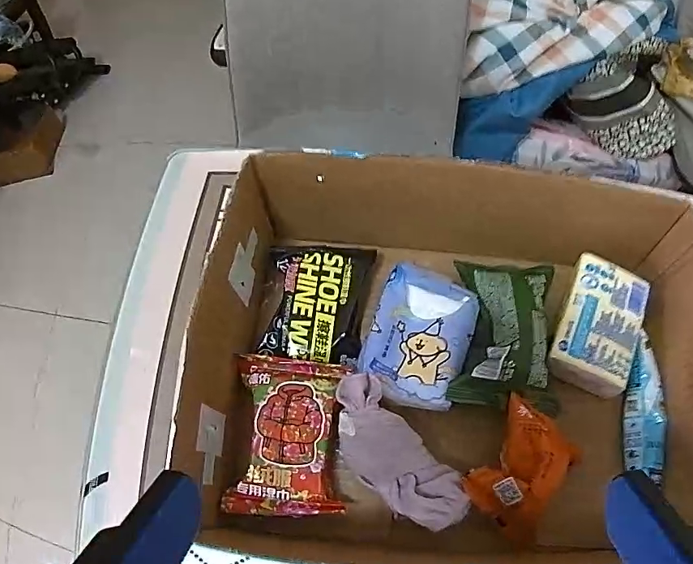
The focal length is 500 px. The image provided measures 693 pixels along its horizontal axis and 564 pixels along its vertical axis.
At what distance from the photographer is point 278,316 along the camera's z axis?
363mm

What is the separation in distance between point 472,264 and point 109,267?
44.76 inches

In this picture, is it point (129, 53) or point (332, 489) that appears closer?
point (332, 489)

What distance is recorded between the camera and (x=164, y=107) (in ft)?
4.924

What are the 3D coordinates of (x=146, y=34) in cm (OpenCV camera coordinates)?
(-82.7, -100.8, 172.6)

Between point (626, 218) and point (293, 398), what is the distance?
0.901 feet

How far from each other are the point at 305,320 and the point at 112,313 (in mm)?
1006

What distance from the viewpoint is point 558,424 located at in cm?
33.1

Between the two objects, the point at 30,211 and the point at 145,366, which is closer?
the point at 145,366

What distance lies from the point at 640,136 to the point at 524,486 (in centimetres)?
88.0

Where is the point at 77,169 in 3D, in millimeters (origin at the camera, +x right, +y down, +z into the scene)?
(-873, -377, 1414)

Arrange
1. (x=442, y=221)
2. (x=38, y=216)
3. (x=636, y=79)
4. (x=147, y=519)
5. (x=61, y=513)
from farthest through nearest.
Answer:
1. (x=38, y=216)
2. (x=61, y=513)
3. (x=636, y=79)
4. (x=442, y=221)
5. (x=147, y=519)

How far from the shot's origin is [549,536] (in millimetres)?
294

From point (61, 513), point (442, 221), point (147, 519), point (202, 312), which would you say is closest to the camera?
point (147, 519)

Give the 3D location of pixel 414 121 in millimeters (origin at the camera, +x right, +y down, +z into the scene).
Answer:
(111, -276, 815)

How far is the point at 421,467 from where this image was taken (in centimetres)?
29.5

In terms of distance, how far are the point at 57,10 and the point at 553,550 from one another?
2835 millimetres

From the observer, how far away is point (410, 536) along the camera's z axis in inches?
11.93

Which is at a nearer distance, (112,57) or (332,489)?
(332,489)

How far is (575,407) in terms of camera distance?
335mm

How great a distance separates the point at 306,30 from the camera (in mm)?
711

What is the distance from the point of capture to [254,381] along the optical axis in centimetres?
33.0

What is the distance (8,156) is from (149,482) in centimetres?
150.7
